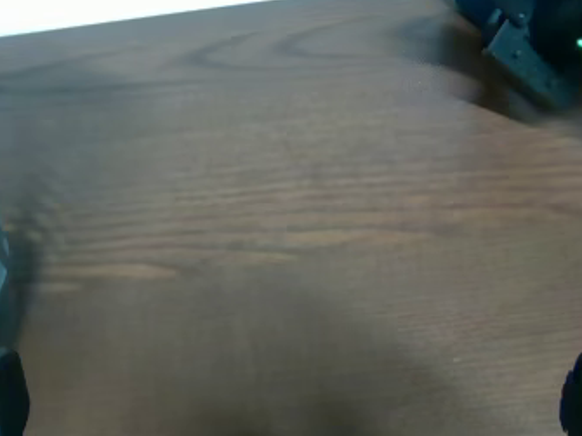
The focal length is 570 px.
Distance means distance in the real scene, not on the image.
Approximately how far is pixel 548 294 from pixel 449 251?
60 millimetres

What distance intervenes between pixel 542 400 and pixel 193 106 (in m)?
0.330

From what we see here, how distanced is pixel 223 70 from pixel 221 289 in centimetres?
23.4

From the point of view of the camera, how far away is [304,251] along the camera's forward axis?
35.6 cm

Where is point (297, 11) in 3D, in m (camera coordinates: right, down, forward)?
(0.007, -0.209, 0.559)

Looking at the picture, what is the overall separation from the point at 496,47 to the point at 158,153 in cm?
25.3

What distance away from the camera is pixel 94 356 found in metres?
0.318

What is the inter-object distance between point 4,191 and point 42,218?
0.156 ft

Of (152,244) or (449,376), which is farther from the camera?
(152,244)

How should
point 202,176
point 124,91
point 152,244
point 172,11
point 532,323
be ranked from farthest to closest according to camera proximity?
1. point 172,11
2. point 124,91
3. point 202,176
4. point 152,244
5. point 532,323

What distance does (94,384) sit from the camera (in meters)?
0.307

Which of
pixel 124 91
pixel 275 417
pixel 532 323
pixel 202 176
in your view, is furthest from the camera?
pixel 124 91

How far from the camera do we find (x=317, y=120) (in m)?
0.440

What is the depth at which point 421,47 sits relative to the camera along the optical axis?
497 millimetres

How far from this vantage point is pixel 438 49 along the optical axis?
0.493 m

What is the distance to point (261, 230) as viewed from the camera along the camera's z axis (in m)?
0.370

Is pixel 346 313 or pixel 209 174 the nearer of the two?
pixel 346 313

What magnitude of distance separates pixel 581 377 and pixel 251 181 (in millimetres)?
322

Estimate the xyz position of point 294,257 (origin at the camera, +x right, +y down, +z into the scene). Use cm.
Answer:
(0.2, 2.4, 35.2)

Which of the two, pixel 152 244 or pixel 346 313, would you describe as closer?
pixel 346 313

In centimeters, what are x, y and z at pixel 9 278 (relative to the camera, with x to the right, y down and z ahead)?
(-15.7, 3.4, 31.7)

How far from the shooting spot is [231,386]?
11.79 inches

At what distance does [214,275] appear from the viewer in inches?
13.74
